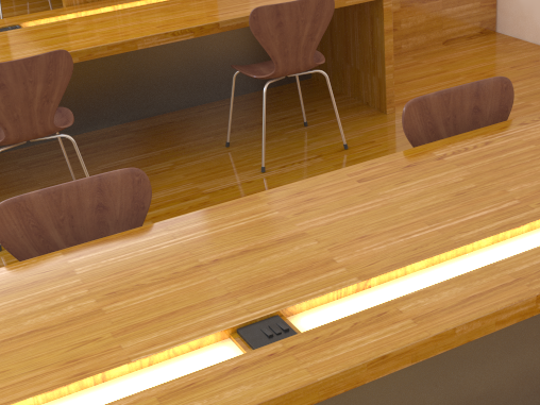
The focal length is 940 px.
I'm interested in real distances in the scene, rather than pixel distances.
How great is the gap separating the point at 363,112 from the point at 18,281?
9.07 ft

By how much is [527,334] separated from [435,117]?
3.09ft

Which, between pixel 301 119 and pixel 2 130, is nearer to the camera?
pixel 2 130

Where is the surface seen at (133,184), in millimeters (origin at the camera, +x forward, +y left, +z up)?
(2330, 336, 44)

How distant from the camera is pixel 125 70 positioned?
4584 mm

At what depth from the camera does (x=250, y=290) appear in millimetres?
1915

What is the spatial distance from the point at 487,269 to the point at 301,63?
2.16 meters

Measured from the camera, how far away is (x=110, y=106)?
461 centimetres

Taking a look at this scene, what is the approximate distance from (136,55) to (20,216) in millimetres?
2472

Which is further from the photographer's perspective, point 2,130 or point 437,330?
point 2,130

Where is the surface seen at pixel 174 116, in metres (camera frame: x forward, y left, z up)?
(4.71, 0.47, 0.43)

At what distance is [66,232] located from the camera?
7.52 ft

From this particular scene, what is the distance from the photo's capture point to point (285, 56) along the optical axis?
387 cm

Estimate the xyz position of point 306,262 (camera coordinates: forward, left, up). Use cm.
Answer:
(200, -8, -13)

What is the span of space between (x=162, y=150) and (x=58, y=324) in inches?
98.3

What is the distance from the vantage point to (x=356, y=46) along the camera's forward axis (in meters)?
4.57

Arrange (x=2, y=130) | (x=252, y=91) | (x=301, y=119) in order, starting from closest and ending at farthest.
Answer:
(x=2, y=130) → (x=301, y=119) → (x=252, y=91)

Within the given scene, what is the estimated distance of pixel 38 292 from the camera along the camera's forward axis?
78.0 inches

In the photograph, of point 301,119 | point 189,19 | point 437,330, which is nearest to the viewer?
point 437,330

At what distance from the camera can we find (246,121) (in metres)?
4.56

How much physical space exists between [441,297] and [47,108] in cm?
205

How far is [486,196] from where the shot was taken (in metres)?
2.22

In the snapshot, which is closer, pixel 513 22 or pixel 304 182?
pixel 304 182
